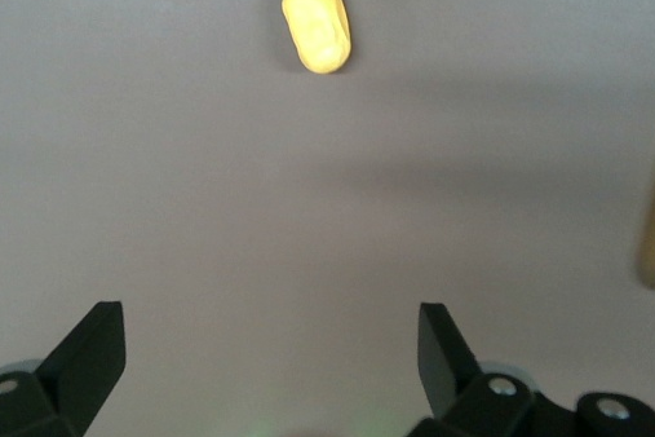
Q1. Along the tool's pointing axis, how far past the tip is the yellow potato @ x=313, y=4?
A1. Looking down the gripper's axis, the fingertips are behind the yellow potato @ x=313, y=4 by 29.5 cm.

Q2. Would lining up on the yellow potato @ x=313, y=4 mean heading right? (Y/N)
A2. Y.

